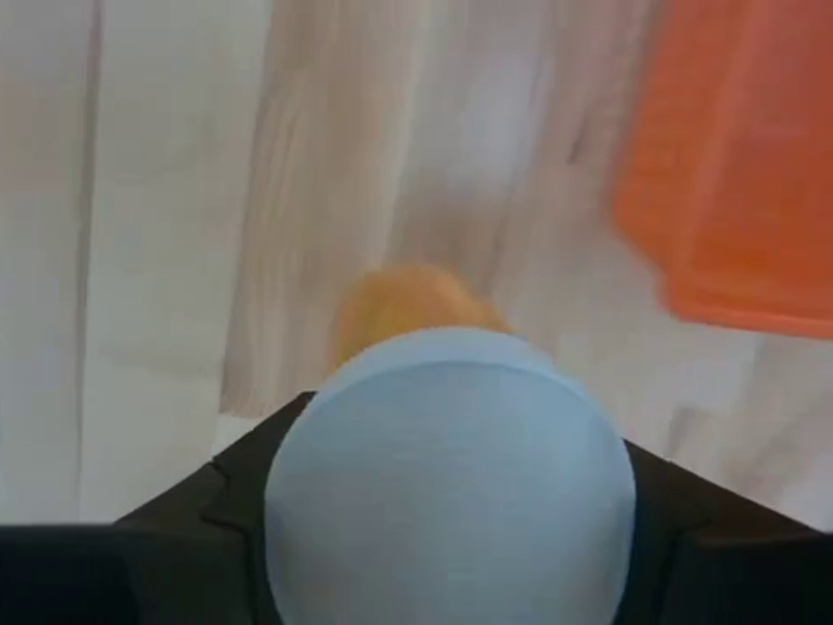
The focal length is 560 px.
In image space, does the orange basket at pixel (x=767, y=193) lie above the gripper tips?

yes

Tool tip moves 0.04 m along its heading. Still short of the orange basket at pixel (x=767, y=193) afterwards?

yes

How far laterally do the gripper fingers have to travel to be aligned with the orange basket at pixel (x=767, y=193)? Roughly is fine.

right by 0.11 m

